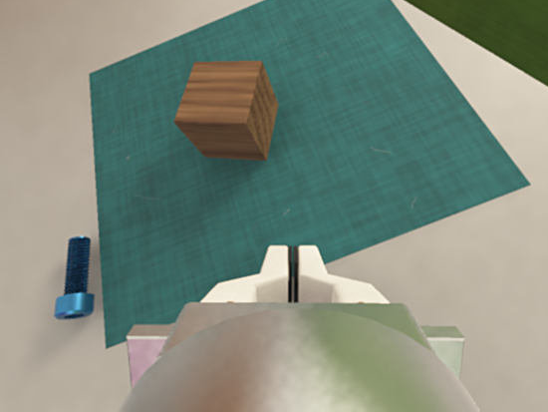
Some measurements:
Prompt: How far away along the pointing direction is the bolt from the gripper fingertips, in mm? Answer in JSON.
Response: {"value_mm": 103}

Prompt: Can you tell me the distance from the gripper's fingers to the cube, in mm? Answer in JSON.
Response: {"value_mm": 140}

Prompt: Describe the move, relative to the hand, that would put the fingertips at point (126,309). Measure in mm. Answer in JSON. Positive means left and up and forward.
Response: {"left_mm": 122, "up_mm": -82, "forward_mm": 100}

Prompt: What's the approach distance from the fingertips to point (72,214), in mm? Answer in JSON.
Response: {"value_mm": 159}

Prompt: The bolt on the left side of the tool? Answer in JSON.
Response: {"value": true}

